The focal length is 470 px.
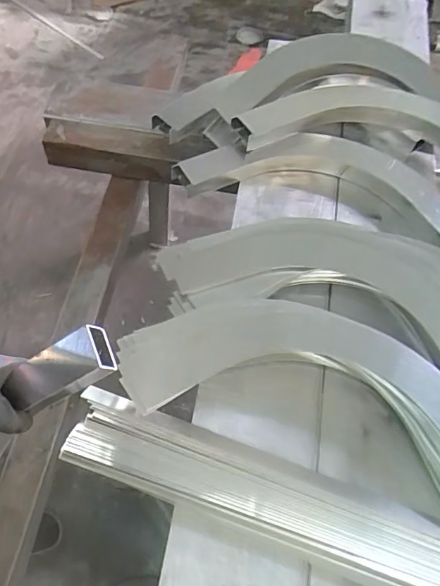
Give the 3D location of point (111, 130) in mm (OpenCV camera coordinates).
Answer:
(-200, -294, 870)

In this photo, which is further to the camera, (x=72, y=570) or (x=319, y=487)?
(x=72, y=570)

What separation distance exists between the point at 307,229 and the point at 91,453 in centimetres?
40.7

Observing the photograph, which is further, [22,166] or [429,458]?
[22,166]

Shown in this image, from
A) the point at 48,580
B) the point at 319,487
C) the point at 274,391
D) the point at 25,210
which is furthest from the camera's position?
the point at 25,210

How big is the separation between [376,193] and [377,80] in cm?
19.2

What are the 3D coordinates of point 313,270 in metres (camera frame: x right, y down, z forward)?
(0.121, -0.027, 0.641)

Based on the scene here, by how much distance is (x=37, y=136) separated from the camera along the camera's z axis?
1.68 m

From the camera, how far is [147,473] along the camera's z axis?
49.7cm

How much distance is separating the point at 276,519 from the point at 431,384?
231 millimetres

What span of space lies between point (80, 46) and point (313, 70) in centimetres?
144.2

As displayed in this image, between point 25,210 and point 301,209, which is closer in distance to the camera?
point 301,209

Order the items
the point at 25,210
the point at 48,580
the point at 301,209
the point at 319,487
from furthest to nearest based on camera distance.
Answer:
1. the point at 25,210
2. the point at 48,580
3. the point at 301,209
4. the point at 319,487

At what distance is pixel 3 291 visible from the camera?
4.334ft

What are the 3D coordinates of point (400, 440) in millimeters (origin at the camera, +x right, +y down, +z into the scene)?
(212, 176, 567)

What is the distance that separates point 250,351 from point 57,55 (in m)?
1.82

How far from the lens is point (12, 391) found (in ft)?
1.67

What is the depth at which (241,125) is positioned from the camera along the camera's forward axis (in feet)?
2.51

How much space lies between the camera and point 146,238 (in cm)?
145.4

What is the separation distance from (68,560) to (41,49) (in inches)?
74.18

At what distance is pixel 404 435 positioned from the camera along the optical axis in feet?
1.87

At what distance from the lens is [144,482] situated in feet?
1.61

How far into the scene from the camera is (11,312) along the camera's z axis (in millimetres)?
1316
